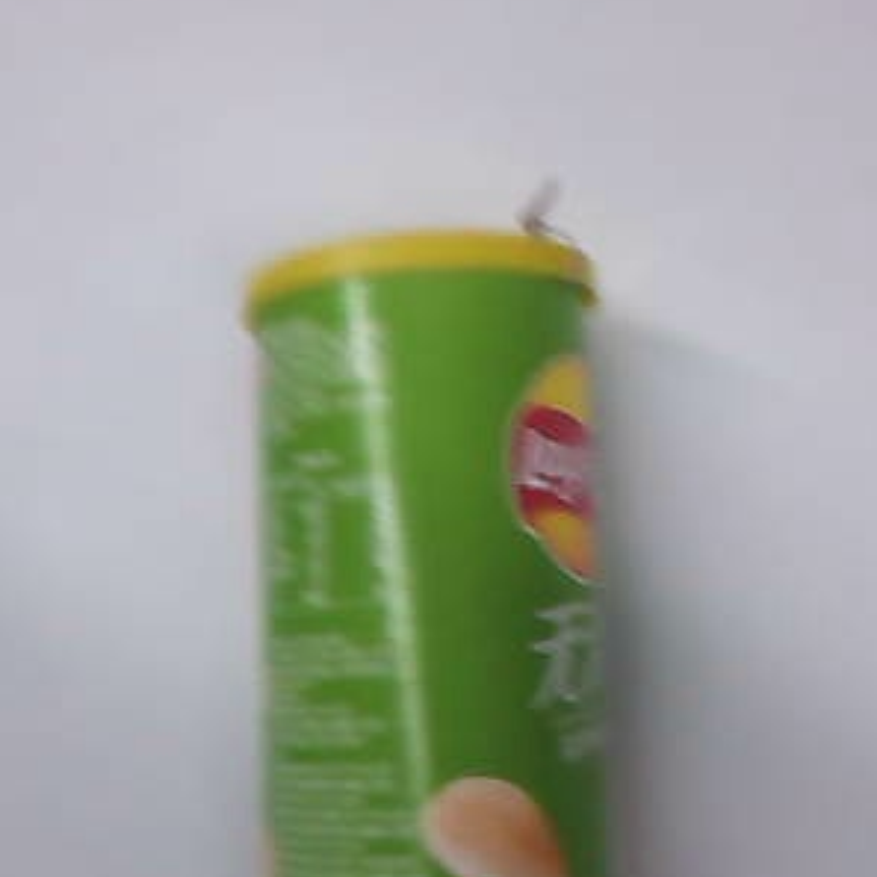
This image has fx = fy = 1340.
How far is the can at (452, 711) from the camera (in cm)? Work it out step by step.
Physical size ≈ 6.3 cm
Endpoints: (263, 717), (605, 707)
Size in pixels = sqrt((605 - 263)^2 + (717 - 707)^2) = 342 px
Depth = focal length * physical size / size in pixels = 1340 * 6.3 / 342 = 24.7 cm
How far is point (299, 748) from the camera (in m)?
0.240
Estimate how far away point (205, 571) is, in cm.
31.8
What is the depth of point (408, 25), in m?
0.332
